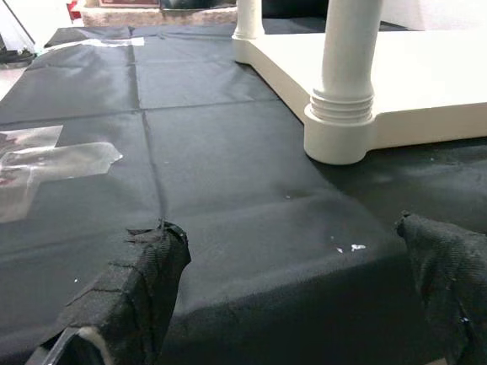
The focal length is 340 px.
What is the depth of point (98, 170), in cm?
26.2
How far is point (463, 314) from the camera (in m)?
0.07
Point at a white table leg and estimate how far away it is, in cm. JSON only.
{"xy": [249, 29], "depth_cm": 49.1}
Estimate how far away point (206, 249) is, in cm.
19.4
